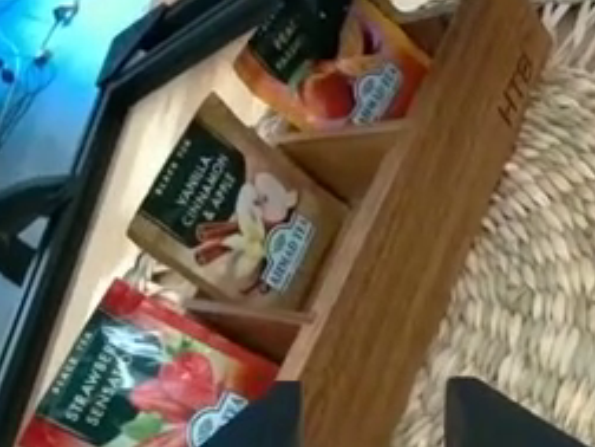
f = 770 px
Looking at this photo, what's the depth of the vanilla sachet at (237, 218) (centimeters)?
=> 28.8
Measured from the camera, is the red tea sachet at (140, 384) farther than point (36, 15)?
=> nope
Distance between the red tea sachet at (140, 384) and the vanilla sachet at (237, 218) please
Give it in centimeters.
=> 7.0
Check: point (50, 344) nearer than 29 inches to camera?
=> yep
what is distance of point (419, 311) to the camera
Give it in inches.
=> 10.2
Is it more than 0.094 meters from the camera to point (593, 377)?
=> yep
